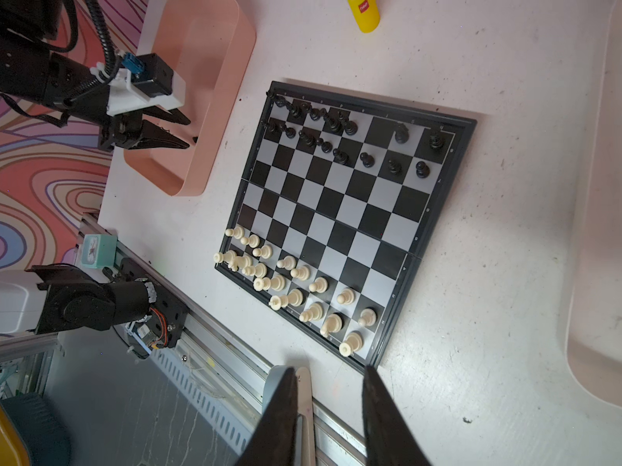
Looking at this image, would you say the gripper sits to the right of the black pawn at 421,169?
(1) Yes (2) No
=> (2)
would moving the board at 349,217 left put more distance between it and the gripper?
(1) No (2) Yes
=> (1)
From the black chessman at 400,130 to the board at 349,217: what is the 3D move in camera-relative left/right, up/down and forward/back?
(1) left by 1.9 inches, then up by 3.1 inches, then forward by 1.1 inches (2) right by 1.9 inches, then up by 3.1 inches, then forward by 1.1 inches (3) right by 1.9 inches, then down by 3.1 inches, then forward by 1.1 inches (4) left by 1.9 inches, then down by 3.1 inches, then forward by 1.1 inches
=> (4)
